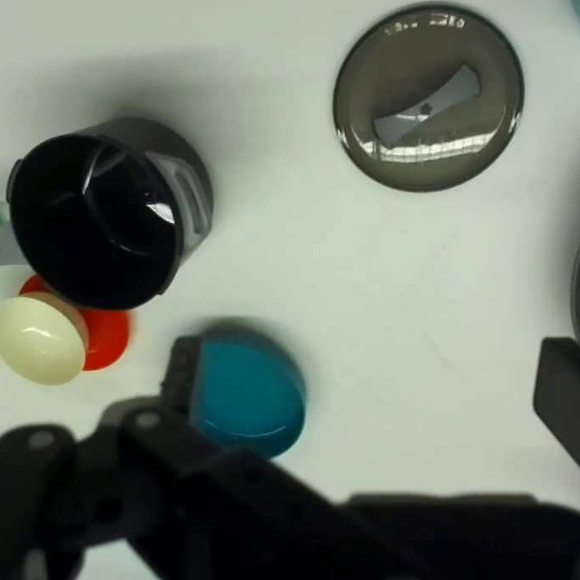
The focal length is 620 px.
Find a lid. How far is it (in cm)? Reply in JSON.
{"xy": [426, 104], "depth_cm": 37.5}
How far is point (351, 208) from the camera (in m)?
0.42
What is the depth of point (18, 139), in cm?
45.7
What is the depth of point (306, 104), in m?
0.40
